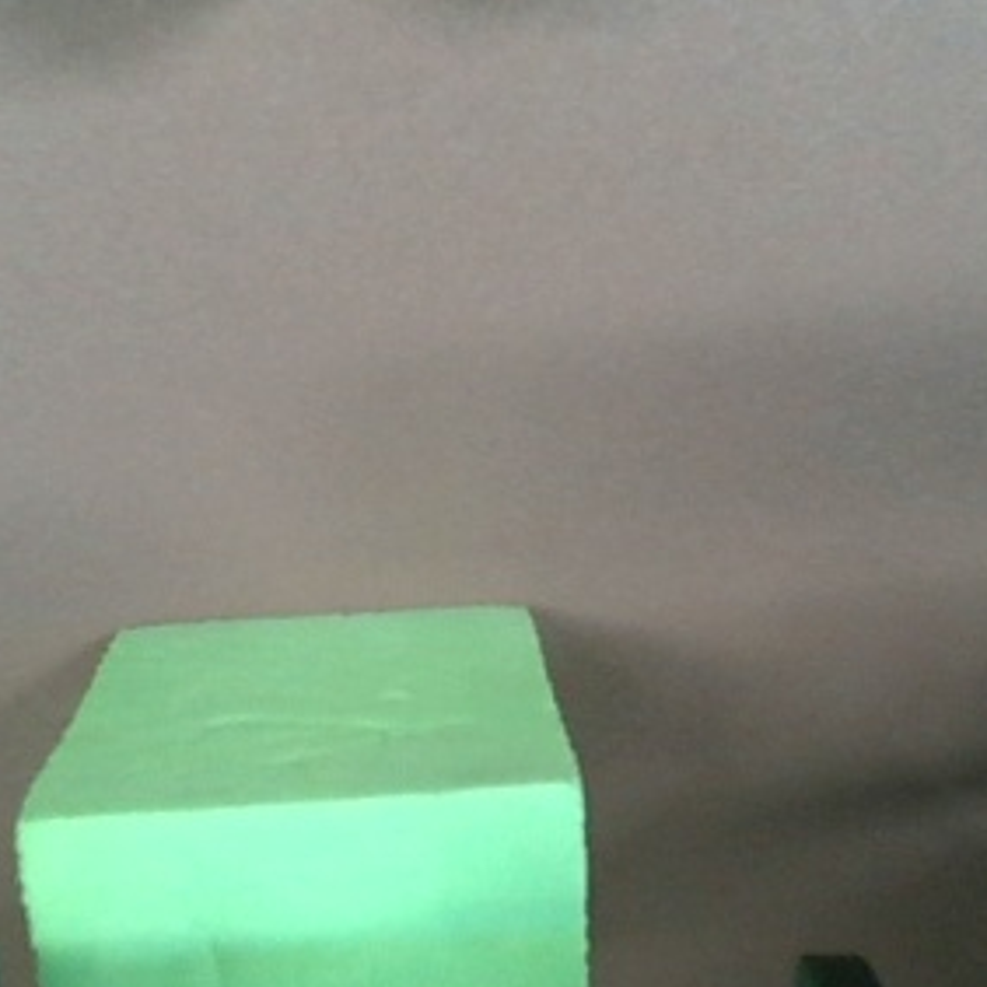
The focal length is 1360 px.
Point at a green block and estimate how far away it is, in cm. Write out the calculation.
Position in the image: (306, 869)
Edges: (40, 967), (584, 920)
Size in pixels = √((584 - 40)² + (967 - 920)²) = 546 px
True size ≈ 5.9 cm
Depth = focal length · true size / size in pixels = 1360 · 5.9 / 546 = 14.7 cm
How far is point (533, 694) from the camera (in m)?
0.170
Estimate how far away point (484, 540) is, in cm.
19.8
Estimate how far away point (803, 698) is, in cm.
21.0
